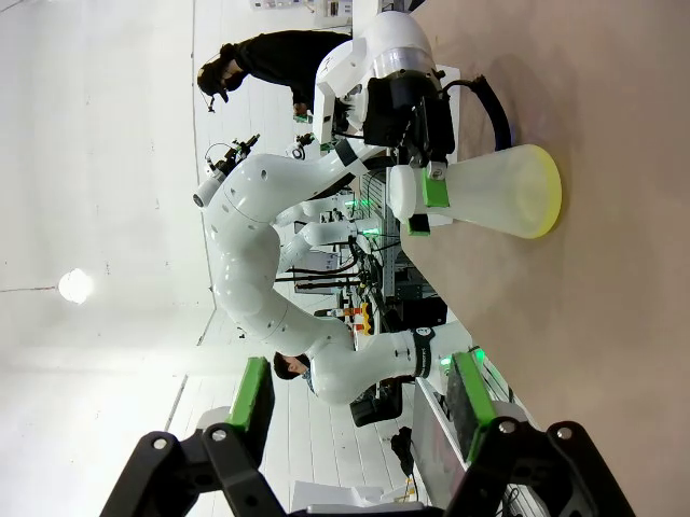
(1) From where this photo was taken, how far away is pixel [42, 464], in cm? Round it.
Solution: roughly 225 centimeters
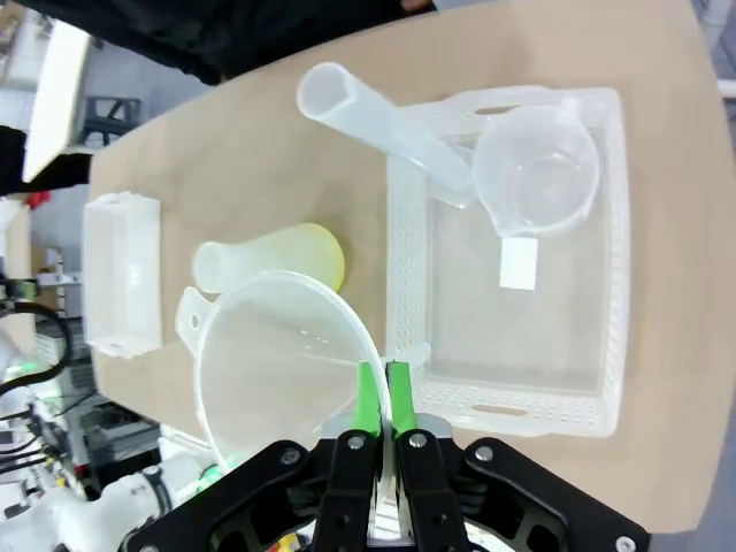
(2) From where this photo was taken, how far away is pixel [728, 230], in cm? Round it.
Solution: roughly 29 centimeters
